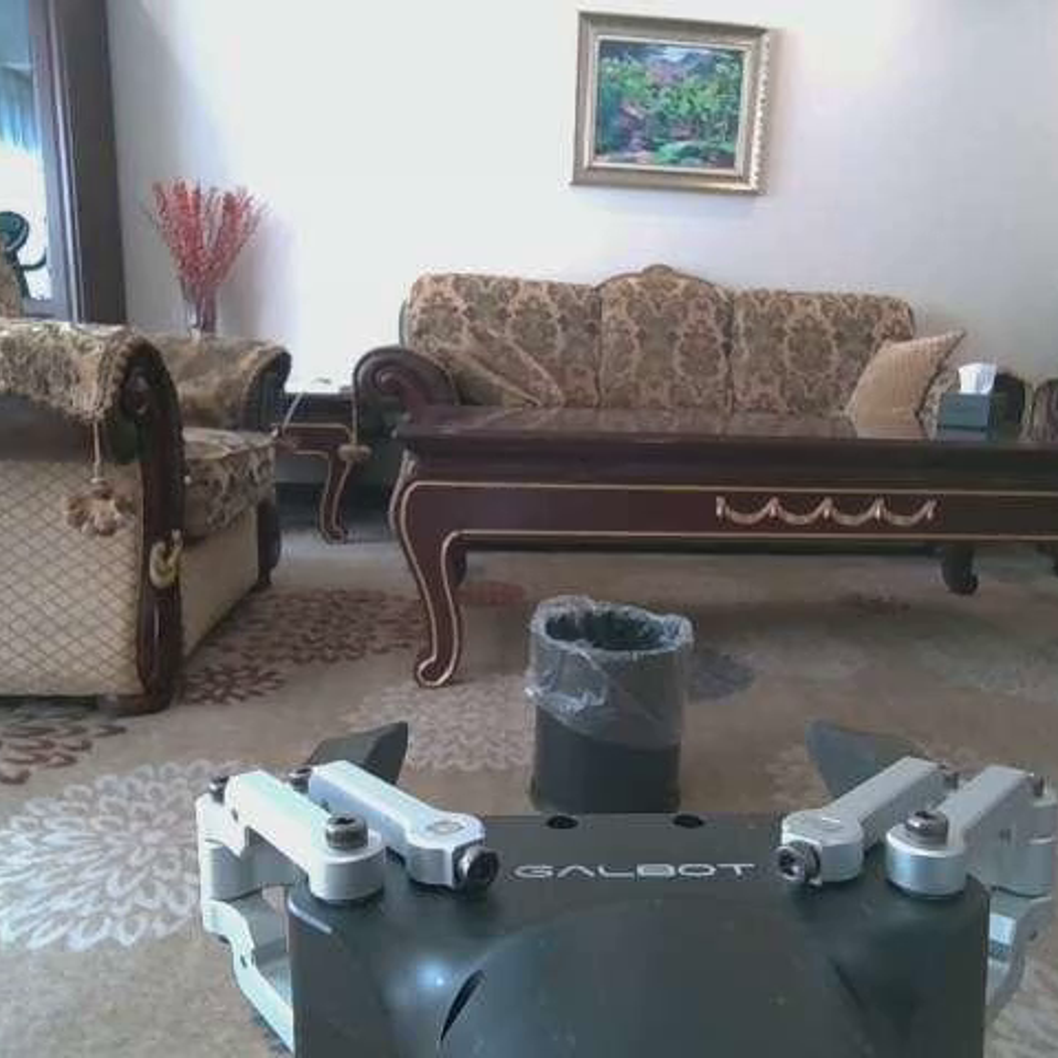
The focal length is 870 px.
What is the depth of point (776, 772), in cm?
140.8
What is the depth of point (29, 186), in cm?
308.1
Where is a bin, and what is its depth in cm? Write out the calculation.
Location: (607, 702)
Endpoints: (532, 701), (684, 710)
Size in pixels = √((684 - 532)² + (710 - 701)²) = 152 px
Real size ≈ 21.4 cm
Depth = focal length × real size / size in pixels = 870 × 21.4 / 152 = 122.5 cm
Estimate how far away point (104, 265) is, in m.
3.308
